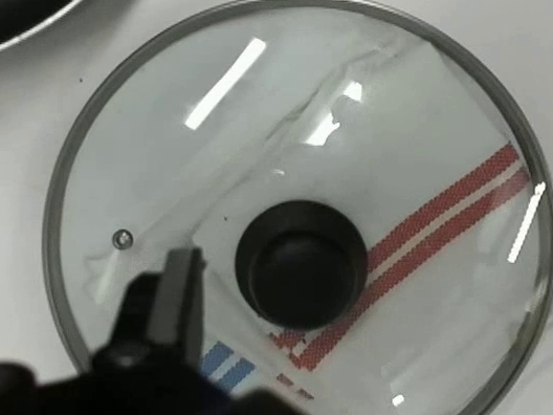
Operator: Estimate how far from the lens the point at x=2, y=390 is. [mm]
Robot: 103 millimeters
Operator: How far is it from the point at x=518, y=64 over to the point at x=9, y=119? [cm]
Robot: 25.9 centimeters
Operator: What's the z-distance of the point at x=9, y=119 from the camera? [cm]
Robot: 37.1 centimeters
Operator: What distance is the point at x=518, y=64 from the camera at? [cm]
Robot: 39.9 centimeters
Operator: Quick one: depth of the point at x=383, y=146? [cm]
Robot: 39.1 centimeters
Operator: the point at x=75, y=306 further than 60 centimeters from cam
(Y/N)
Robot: N
